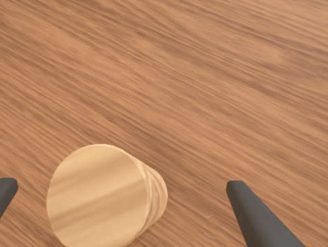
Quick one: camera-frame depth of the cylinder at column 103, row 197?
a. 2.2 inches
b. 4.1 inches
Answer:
b
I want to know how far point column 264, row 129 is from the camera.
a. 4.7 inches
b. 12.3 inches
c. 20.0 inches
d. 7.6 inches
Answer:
d
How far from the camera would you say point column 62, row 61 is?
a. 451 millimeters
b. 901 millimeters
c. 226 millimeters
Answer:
c
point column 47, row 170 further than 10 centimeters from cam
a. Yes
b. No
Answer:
a
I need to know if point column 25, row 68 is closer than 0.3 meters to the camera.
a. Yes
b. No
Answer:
a
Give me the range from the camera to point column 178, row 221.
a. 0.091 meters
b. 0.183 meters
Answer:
b
